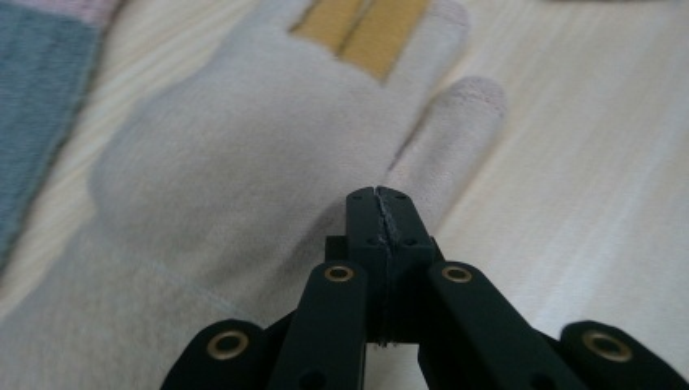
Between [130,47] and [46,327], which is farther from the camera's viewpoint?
[130,47]

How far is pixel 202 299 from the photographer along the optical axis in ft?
0.289

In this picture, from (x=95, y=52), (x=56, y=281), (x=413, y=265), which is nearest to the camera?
(x=413, y=265)

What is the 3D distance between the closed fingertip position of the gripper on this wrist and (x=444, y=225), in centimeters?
2.5

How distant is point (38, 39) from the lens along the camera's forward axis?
130 mm

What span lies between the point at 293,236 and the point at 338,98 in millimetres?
62

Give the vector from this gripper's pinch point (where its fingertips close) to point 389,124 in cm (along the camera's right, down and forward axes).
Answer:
(0.7, -3.4, 1.8)

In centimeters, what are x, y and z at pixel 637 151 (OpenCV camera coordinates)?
(11.2, -1.7, 13.4)

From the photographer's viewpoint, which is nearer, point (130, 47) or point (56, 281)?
point (56, 281)

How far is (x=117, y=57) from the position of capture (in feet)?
0.454

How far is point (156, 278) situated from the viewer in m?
0.089

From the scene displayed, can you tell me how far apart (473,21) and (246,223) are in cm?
13.3

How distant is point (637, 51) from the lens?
15.4 centimetres

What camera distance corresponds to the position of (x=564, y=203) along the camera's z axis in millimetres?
124

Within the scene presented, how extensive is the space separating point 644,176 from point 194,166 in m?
0.158

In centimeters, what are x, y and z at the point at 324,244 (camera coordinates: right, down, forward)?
(-0.6, 1.3, 9.6)

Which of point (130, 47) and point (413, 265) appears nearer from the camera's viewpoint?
point (413, 265)

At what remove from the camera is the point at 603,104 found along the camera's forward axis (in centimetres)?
14.2

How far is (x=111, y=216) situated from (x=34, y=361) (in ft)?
0.153

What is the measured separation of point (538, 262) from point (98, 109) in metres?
0.165

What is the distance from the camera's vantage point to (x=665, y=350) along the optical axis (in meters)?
0.108

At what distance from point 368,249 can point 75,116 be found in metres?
0.122

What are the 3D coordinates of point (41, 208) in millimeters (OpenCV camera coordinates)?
(-99, 4, 115)

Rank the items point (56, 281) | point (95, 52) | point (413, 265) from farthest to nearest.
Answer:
point (95, 52) → point (56, 281) → point (413, 265)

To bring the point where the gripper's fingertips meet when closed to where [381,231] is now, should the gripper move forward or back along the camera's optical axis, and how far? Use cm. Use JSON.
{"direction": "back", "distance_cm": 3.1}

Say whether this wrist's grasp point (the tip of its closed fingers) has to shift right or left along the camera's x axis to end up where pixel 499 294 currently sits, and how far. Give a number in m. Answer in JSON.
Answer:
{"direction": "right", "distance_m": 0.019}

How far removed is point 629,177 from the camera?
0.130 metres
